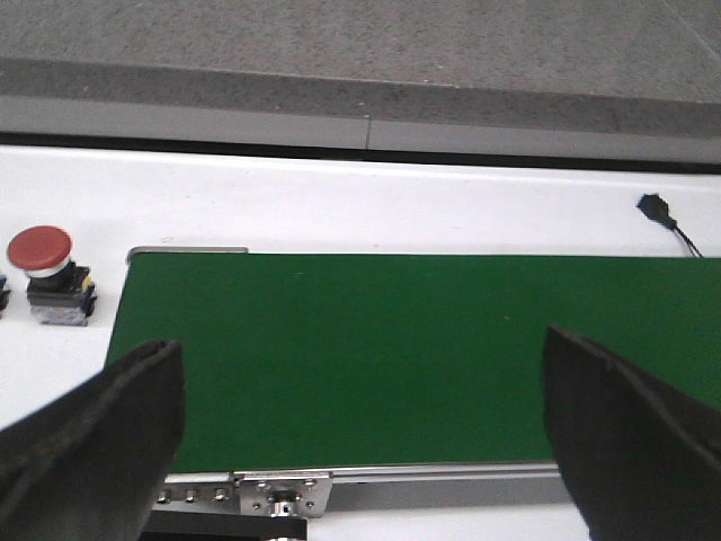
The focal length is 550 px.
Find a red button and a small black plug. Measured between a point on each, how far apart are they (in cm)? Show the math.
Red button: at (38, 248), depth ≈ 36.4 cm
Small black plug: at (651, 205), depth ≈ 55.8 cm
Offset in the image plane ≈ 50.3 cm
Depth offset = 55.8 - 36.4 = 19.4 cm
Distance = √(offset in the image plane² + depth offset²) = √(50.3² + 19.4²) = 53.9 cm
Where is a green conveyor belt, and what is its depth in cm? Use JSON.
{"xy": [327, 361], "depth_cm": 33.5}
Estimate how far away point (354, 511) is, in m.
0.34
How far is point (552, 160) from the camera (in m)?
0.60
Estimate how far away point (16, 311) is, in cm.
41.5
